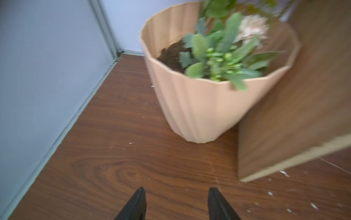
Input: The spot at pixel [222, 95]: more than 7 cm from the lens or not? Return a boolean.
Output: True
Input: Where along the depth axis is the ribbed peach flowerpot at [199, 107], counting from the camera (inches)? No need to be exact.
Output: It's roughly 6 in from the lens.
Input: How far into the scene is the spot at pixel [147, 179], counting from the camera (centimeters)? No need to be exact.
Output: Looks like 24 cm.
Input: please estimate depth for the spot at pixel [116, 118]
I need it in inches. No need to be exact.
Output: 12 in.
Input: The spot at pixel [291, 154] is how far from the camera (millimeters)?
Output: The camera is 127 mm from the spot at pixel [291, 154].
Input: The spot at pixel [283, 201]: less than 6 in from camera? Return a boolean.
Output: False
